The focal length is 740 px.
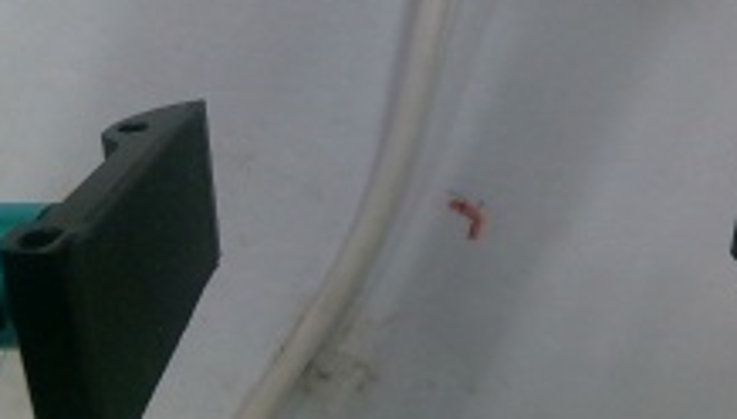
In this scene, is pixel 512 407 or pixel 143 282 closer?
pixel 143 282

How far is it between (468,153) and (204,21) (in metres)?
0.08

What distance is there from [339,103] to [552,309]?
0.08m

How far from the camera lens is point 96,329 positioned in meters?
0.08

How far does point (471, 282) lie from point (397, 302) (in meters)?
0.02

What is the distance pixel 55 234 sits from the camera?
75 mm

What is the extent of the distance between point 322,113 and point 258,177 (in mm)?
24

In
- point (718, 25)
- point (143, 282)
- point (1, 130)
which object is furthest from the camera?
point (1, 130)

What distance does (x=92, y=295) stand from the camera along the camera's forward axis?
0.08 metres

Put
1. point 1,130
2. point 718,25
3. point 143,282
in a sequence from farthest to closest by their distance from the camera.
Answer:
point 1,130 → point 718,25 → point 143,282

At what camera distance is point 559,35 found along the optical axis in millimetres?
179

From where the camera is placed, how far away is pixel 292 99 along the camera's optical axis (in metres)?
0.19

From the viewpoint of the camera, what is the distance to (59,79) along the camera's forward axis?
7.70 inches

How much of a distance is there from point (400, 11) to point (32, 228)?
0.12 m

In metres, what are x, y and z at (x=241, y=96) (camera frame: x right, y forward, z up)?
(-0.032, 0.190, 0.030)

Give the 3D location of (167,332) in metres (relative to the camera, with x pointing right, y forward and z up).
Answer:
(-0.025, 0.095, -0.015)

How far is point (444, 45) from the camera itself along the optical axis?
7.10 inches

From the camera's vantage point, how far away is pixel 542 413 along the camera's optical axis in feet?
0.63

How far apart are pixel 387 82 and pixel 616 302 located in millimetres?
81

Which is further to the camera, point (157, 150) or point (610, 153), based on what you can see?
point (610, 153)

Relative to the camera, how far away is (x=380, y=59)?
0.607 feet

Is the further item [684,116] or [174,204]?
[684,116]

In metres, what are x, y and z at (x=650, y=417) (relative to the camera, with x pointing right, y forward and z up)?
(0.073, 0.189, -0.053)
